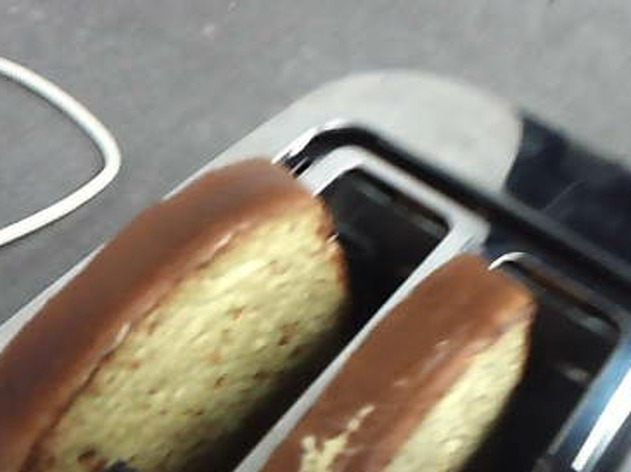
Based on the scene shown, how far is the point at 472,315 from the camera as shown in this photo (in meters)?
0.152

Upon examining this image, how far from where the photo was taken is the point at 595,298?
0.672 feet

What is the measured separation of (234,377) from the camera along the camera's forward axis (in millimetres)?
188

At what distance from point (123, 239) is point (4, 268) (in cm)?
30.3

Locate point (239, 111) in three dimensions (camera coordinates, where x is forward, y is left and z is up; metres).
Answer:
(0.516, 0.049, 0.080)

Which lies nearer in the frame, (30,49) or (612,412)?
(612,412)

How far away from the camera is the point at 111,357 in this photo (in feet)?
0.482

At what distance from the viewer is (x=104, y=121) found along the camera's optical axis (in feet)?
1.659

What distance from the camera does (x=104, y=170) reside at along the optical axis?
18.73 inches

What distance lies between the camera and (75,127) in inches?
19.67

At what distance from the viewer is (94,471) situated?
0.160 metres

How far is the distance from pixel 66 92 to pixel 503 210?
0.377m

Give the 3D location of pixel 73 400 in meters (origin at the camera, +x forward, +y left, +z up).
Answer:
(0.144, 0.044, -0.030)

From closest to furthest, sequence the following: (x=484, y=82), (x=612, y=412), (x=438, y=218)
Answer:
(x=612, y=412) < (x=438, y=218) < (x=484, y=82)

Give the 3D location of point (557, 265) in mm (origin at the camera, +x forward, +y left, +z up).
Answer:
(211, -66, -8)

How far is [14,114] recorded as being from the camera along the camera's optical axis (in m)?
0.504

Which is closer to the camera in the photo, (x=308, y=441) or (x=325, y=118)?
(x=308, y=441)

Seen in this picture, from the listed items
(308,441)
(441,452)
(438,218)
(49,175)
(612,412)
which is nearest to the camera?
(308,441)

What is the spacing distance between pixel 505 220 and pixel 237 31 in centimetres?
38.9

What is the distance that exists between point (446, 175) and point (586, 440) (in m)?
0.085

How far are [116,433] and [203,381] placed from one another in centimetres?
2.4

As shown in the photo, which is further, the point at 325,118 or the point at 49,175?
the point at 49,175

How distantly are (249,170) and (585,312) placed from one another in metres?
0.097
